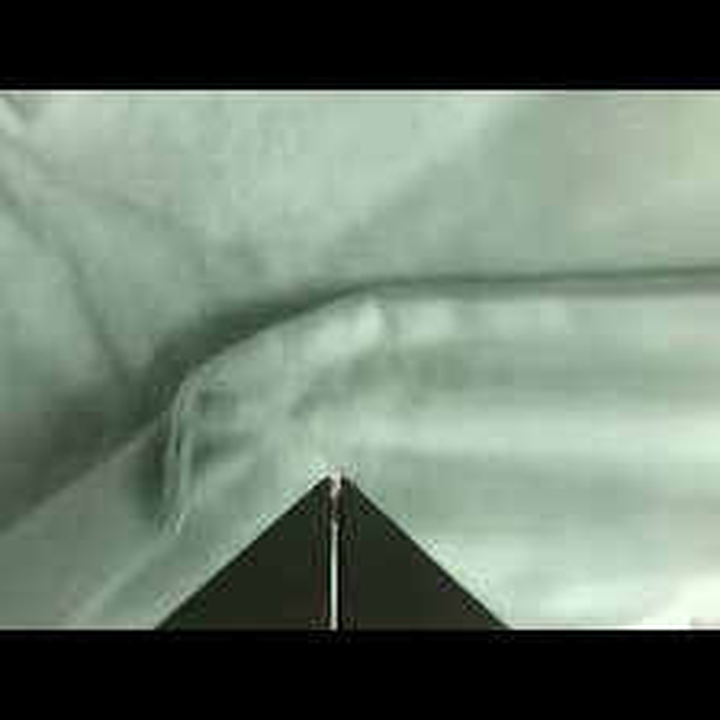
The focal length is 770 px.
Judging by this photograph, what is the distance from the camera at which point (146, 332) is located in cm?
20.5

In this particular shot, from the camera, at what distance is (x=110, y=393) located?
0.654 ft

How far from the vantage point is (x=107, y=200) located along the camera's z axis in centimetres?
19.3

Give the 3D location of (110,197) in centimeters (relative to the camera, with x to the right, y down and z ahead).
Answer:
(-5.6, -4.4, 19.3)

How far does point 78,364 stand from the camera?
0.192 metres

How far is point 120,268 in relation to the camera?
0.197 m

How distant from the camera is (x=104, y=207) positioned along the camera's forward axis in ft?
0.630

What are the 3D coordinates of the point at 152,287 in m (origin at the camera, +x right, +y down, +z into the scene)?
(-0.048, -0.022, 0.205)

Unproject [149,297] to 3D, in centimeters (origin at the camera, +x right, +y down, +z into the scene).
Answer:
(-4.9, -2.0, 20.4)

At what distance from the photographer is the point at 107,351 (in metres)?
0.197

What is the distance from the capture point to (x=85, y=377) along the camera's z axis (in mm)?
193

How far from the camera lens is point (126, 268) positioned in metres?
0.199
